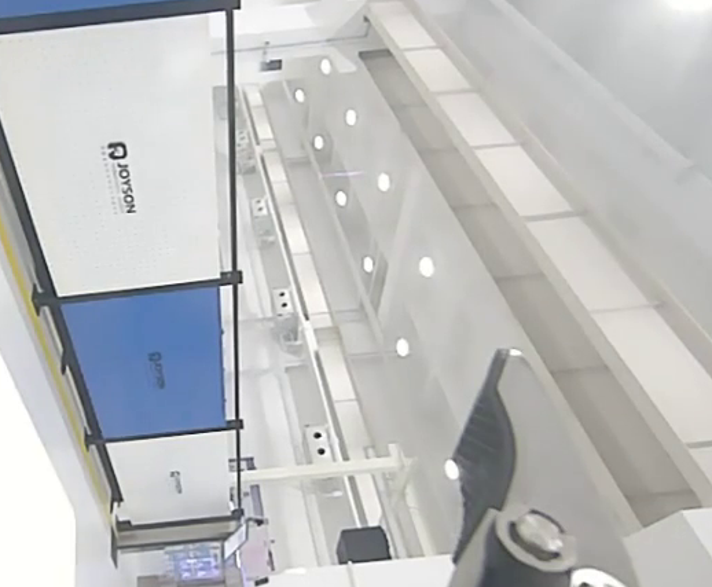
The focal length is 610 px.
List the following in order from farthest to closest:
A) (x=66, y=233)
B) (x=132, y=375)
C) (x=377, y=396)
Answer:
(x=377, y=396), (x=132, y=375), (x=66, y=233)

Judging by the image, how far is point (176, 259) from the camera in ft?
7.366

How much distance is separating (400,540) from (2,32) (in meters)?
4.618

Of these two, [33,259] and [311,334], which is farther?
[311,334]

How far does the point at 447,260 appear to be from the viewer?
5.347m

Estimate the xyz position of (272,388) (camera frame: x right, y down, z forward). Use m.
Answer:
(-0.785, 0.826, 5.356)

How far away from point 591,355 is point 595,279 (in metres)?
0.465

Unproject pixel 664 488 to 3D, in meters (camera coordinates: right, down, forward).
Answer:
(1.496, 1.033, 3.958)

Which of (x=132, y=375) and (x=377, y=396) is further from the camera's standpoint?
(x=377, y=396)

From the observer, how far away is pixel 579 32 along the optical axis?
447.9cm

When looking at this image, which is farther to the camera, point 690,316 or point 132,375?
point 690,316

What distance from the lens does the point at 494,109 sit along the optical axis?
5252 millimetres

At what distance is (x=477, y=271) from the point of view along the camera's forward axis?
16.825 ft

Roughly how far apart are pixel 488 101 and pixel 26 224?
4.101 m

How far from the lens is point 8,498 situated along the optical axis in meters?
0.599

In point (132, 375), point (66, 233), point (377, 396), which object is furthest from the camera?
point (377, 396)

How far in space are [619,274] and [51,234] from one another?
3.485 meters

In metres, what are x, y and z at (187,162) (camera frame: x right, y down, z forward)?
(-0.594, -0.456, 2.040)

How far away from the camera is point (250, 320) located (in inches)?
220.29

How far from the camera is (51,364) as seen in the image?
2.424 meters

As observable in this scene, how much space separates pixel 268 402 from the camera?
527.9 cm

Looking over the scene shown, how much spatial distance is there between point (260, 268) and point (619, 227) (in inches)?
112.37

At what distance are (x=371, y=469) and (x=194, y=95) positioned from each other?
154.22 inches
